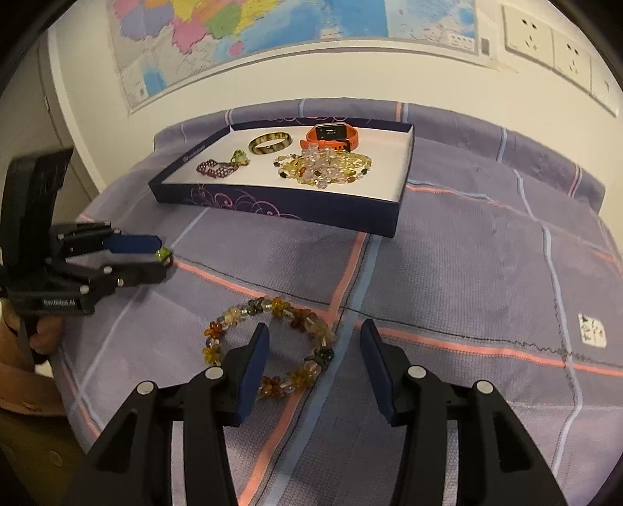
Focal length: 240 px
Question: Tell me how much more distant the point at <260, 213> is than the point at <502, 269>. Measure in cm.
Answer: Approximately 7.1 centimeters.

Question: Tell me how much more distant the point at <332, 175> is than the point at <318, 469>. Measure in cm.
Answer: Approximately 14.2 centimeters.

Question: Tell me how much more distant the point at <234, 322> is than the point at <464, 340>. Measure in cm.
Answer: Approximately 2.7 centimeters.

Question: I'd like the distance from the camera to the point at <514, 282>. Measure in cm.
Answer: 12.5 centimeters.

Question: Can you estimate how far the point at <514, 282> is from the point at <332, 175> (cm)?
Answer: Close to 18.8 centimeters.

